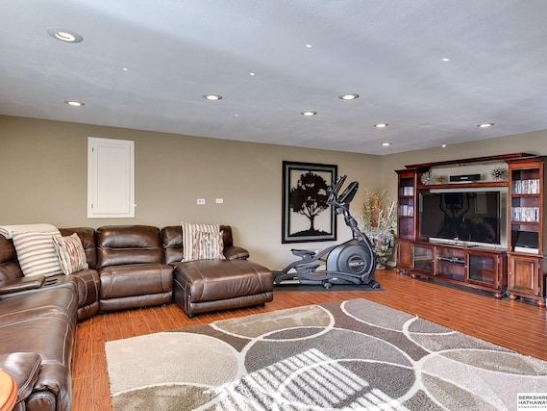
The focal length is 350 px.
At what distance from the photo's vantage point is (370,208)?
7.14m

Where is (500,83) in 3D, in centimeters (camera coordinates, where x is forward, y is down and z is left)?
(293, -104, -194)

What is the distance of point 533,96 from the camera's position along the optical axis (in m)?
3.29

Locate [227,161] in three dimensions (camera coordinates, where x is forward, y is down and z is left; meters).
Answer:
(5.77, -0.73, 0.76)

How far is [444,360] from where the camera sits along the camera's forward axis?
2783 mm

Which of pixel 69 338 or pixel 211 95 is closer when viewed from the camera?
pixel 69 338

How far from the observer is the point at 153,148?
17.0 feet

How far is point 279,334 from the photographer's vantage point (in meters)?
3.33

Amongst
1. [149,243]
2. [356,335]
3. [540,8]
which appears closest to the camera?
[540,8]

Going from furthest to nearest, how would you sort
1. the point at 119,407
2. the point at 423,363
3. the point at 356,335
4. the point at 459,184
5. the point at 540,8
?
the point at 459,184 > the point at 356,335 > the point at 423,363 > the point at 119,407 > the point at 540,8

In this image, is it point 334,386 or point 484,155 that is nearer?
point 334,386

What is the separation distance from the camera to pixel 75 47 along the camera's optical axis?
93.5 inches

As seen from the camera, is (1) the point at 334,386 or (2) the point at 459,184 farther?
(2) the point at 459,184

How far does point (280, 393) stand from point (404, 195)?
512 cm

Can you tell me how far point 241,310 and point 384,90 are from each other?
287cm

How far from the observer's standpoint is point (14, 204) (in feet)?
14.4

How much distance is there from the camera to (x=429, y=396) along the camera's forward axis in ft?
7.46

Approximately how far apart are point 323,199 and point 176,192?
9.18ft

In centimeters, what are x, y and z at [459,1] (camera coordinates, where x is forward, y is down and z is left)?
(176, -104, -95)

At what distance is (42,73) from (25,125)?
78.4 inches

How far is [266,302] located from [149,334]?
1514 mm

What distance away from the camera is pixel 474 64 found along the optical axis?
2545 millimetres

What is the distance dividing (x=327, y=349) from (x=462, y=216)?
387 centimetres
